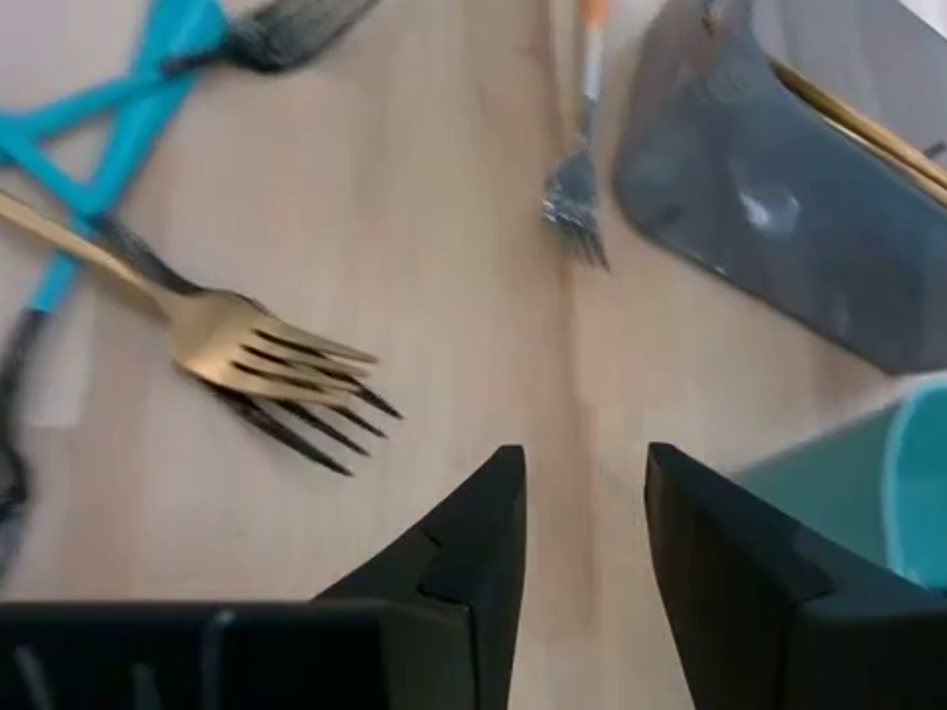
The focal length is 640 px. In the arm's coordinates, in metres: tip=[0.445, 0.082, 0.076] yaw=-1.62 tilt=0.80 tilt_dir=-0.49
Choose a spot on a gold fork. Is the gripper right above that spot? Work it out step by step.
Gold fork: pixel (251, 344)
Where the gripper would land: (445, 516)
Offset right in the picture: about -0.058 m
Offset up in the picture: about 0.041 m
Picture right, in the arm's axes = (cos(yaw), sin(yaw)) = (cos(-1.62), sin(-1.62)) = (-0.049, -0.999)
Picture up, in the arm's axes = (-sin(yaw), cos(yaw)) = (0.999, -0.049)
Move = offset right * picture right + offset up * picture up = -0.058 * (-0.049, -0.999) + 0.041 * (0.999, -0.049) = (0.044, 0.056) m
Goal = tip + move = (0.445, 0.082) + (0.044, 0.056) = (0.489, 0.138) m
Length of the move = sqrt(0.044^2 + 0.056^2) = 0.071 m
Lined up (within 0.02 m)? 0.071 >= 0.02, so no
